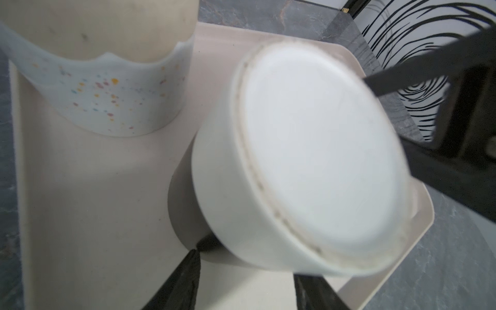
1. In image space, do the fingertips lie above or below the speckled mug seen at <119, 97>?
In the picture, the fingertips are below the speckled mug seen at <119, 97>.
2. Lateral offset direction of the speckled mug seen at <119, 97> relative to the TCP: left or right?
Pretty sure it's left.
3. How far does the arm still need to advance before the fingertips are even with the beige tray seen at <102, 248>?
Approximately 0.2 inches.
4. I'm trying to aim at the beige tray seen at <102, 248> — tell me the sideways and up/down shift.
Roughly 3.2 inches to the left and 0.0 inches up.
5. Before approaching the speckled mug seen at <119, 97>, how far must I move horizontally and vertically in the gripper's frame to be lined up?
The in-plane displacement from the gripper axis to the speckled mug seen at <119, 97> amounts to 2.4 inches to the left and 2.9 inches up.
